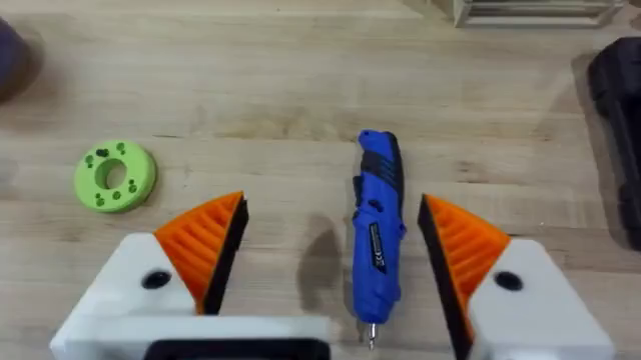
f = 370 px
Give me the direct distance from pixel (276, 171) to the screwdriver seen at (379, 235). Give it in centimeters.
14.8 centimeters
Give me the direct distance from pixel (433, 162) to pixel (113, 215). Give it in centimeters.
38.3 centimeters
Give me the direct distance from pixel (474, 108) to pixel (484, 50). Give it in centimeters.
8.5 centimeters
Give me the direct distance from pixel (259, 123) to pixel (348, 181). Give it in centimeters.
13.3 centimeters
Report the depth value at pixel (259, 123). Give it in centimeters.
45.8 centimeters
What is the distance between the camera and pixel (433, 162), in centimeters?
43.2 centimeters
